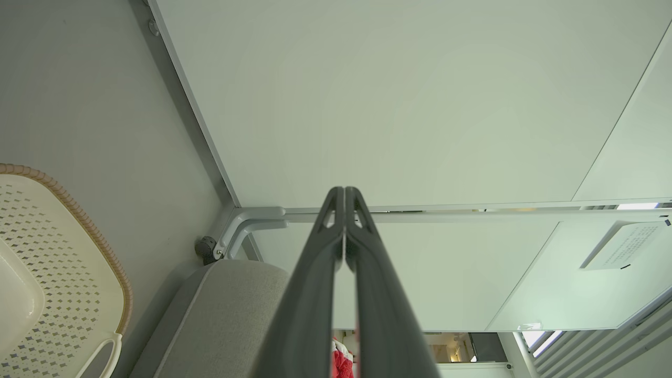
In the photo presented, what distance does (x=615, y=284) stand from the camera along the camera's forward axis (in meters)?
1.107

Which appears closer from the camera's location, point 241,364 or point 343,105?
point 241,364

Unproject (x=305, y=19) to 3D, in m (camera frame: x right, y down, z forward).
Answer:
(-0.066, -0.349, 0.548)

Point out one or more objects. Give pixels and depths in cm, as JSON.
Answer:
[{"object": "basket", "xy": [58, 278], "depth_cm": 36.4}]

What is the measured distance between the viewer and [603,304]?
121.8 centimetres

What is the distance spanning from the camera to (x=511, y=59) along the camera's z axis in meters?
0.572

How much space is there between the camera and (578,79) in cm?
58.7

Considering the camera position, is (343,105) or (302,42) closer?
(302,42)

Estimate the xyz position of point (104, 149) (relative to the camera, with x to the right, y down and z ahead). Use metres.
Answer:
(-0.466, -0.066, 0.499)

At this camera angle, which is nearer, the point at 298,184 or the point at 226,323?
the point at 226,323

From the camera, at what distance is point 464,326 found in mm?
1401

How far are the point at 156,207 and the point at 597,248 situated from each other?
1508mm

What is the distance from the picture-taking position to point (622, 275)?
106.1 cm

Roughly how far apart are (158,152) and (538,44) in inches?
36.52

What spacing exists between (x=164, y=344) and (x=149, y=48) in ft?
2.237

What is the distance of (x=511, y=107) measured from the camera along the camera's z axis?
2.109 feet

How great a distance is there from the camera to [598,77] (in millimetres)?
581

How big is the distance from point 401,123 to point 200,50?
1.725 feet
